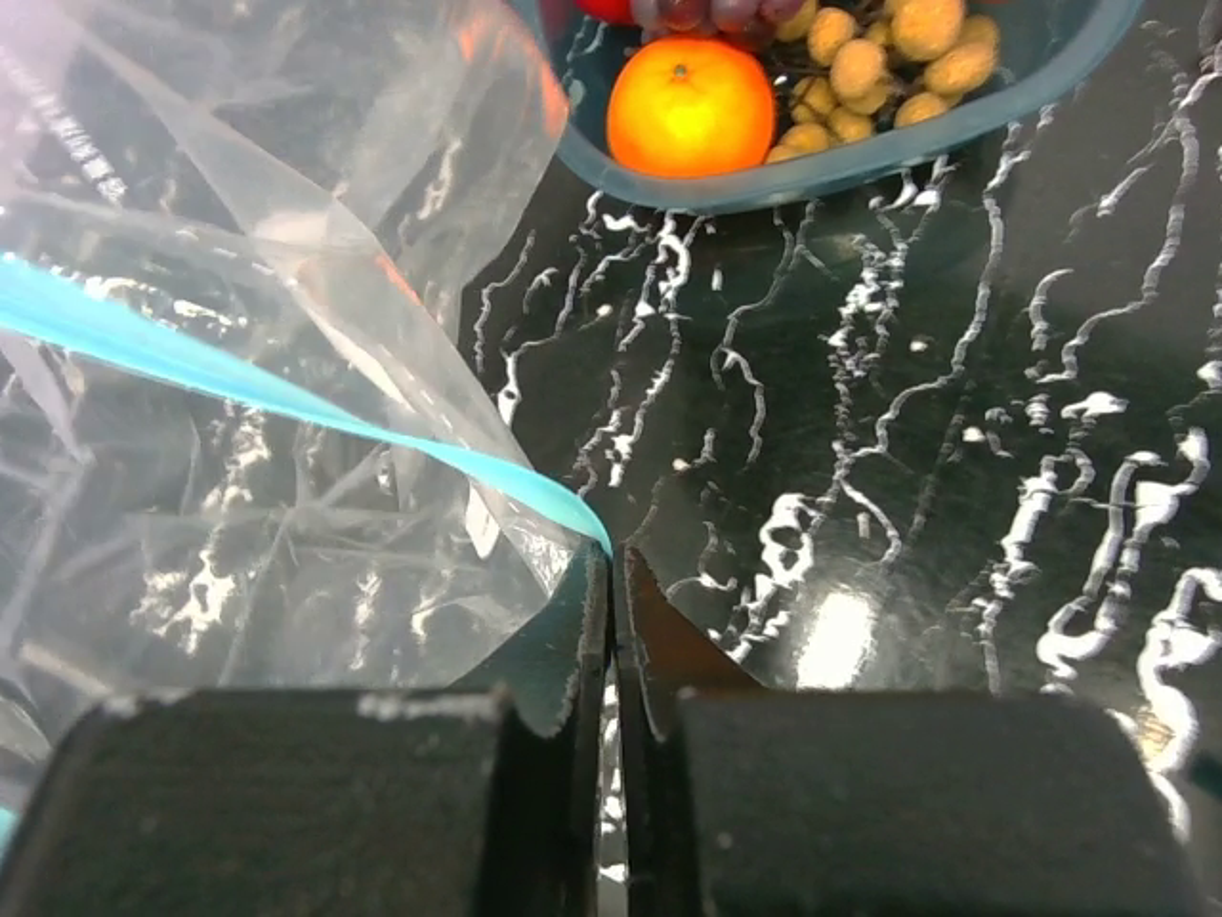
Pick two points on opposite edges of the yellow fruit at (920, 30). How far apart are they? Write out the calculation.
Actual span ≈ 2.7 cm
Endpoints: (892, 30), (959, 30)
Span in pixels = 959 - 892 = 67 px
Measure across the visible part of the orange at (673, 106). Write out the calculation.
Actual span ≈ 7.4 cm
Endpoints: (608, 106), (774, 106)
Span in pixels = 774 - 608 = 166 px
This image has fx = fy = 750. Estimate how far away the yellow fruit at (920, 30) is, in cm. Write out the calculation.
Depth = focal length × actual span / span in pixels = 750 × 2.7 / 67 = 30.2 cm
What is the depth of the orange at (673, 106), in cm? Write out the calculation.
Depth = focal length × actual span / span in pixels = 750 × 7.4 / 166 = 33.4 cm
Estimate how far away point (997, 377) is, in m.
0.35
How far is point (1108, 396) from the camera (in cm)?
33.5
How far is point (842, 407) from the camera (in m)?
0.36
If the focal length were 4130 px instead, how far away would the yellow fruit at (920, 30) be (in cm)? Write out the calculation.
Depth = focal length × actual span / span in pixels = 4130 × 2.7 / 67 = 166.4 cm
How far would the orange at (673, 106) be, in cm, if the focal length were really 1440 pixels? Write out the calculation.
Depth = focal length × actual span / span in pixels = 1440 × 7.4 / 166 = 64.2 cm
